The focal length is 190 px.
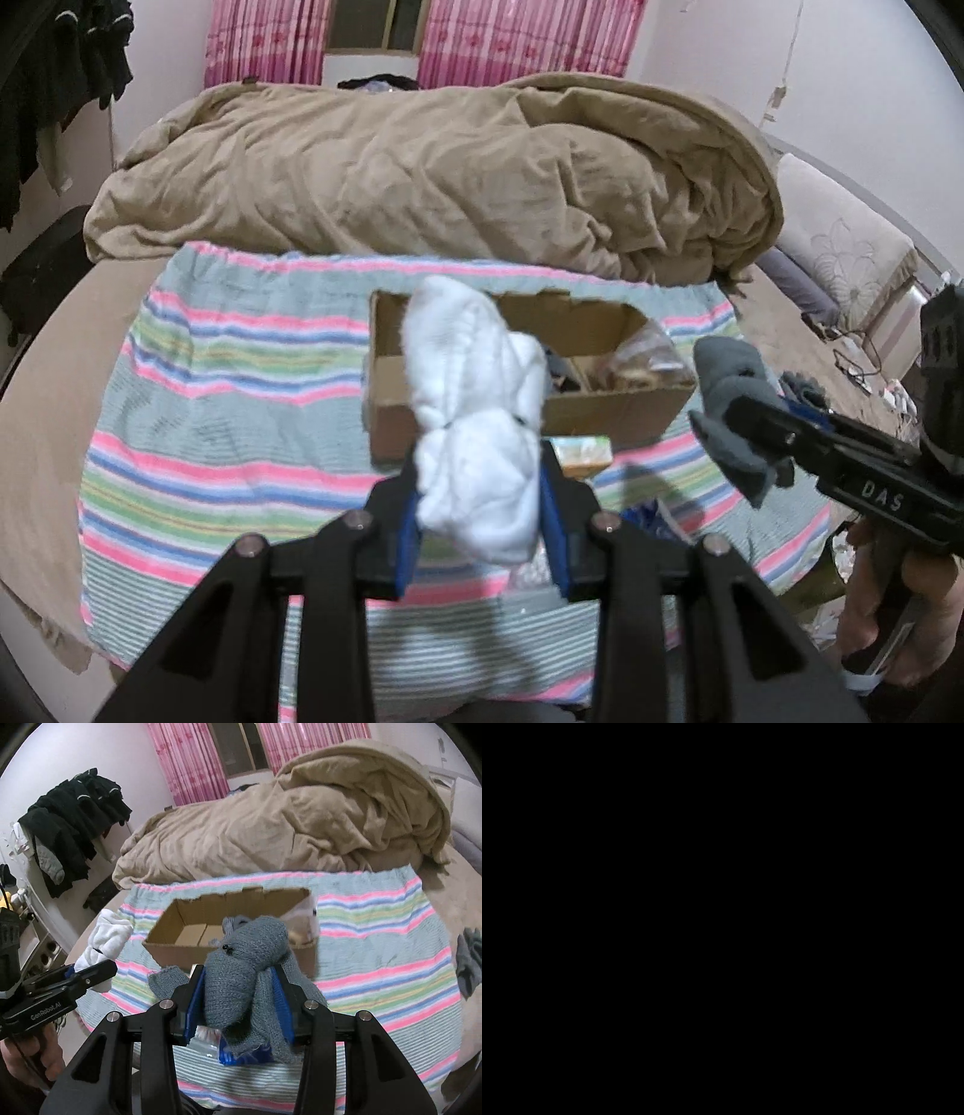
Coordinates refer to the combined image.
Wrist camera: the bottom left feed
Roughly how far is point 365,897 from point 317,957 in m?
0.17

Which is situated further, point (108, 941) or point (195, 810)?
point (195, 810)

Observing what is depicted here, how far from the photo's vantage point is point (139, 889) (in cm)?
49.9

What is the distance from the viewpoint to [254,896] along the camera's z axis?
30.3 centimetres

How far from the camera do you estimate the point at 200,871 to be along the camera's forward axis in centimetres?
51.8

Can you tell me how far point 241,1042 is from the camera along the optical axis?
9.4cm

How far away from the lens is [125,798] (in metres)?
1.60

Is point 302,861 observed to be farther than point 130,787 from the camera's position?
No

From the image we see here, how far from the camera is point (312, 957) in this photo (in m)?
0.20

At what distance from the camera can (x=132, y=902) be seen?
1.569 feet

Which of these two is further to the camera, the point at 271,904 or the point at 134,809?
the point at 134,809

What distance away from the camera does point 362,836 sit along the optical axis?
1.062ft

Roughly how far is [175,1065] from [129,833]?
2.16 metres

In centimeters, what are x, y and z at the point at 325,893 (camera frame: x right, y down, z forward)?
(17.2, -5.4, 33.5)

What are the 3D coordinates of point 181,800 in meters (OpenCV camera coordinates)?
(-0.895, -1.907, 2.401)

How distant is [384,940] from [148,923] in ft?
1.70

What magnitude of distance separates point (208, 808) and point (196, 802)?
2.25 m
